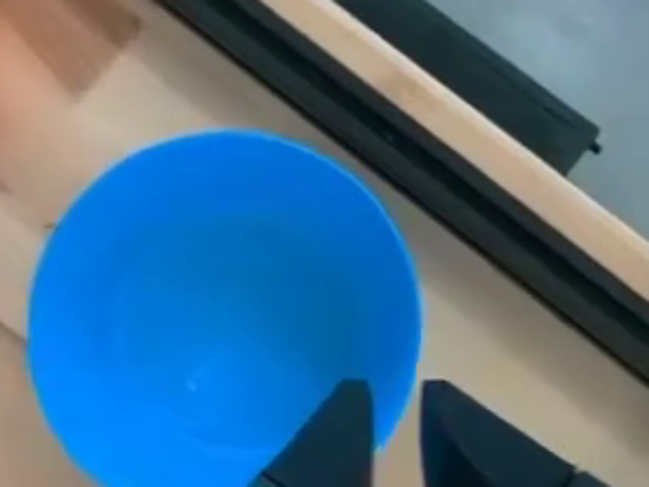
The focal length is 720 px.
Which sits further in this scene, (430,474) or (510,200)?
(510,200)

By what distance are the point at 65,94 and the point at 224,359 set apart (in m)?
0.12

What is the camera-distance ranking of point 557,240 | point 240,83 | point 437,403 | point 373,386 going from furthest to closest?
point 240,83 > point 557,240 > point 373,386 > point 437,403

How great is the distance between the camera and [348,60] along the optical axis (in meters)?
0.26

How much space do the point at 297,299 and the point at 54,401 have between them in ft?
0.29

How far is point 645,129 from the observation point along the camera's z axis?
45.77 inches

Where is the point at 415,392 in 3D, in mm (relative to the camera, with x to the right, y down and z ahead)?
(33, 54, 259)

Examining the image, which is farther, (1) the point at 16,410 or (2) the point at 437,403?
(1) the point at 16,410

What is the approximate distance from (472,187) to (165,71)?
0.406 ft

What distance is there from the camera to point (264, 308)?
0.26 meters

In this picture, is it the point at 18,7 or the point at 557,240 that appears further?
the point at 18,7

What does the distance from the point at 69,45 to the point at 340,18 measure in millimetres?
104

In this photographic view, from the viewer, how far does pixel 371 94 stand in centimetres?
26.1

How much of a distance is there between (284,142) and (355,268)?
0.155 ft

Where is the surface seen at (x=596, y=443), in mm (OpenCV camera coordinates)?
(99, 73, 255)

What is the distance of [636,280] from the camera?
0.25 m

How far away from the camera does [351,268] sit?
0.786 feet

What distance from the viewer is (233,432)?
256 mm

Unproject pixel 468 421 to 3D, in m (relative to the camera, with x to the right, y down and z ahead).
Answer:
(0.018, 0.022, 0.088)

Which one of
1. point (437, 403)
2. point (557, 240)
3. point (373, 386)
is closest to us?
point (437, 403)

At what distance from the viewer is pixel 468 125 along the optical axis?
10.19 inches

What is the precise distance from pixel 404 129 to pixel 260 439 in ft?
0.40

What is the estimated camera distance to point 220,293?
10.40 inches
